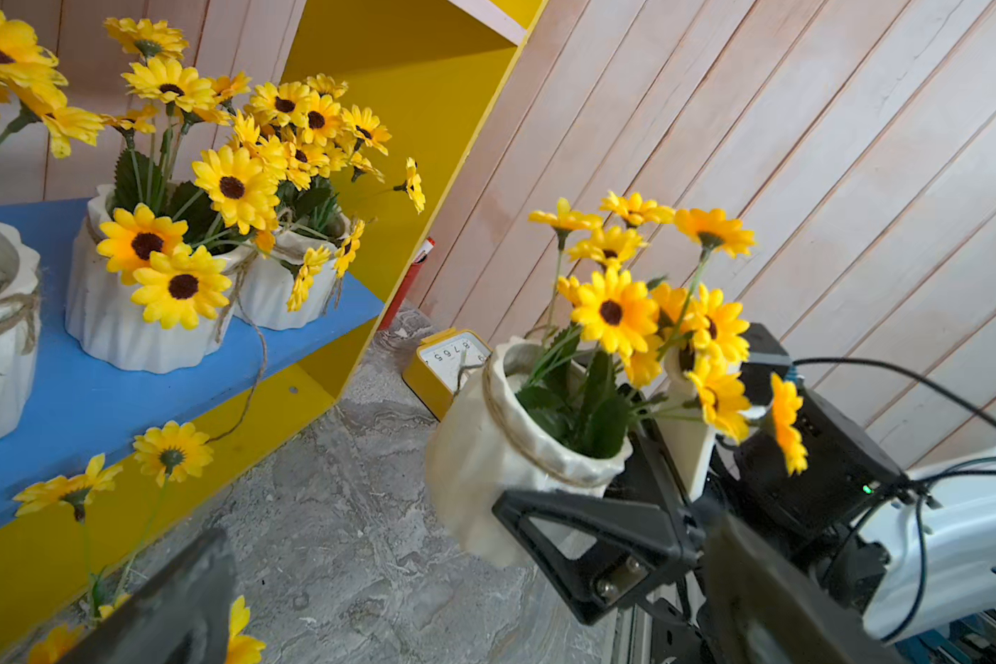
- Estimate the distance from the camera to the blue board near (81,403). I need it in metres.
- Around 0.254 m.
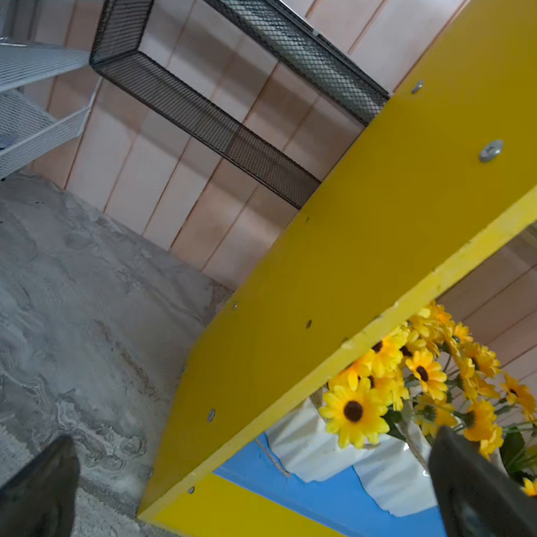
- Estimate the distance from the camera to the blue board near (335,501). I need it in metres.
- Around 0.304 m.
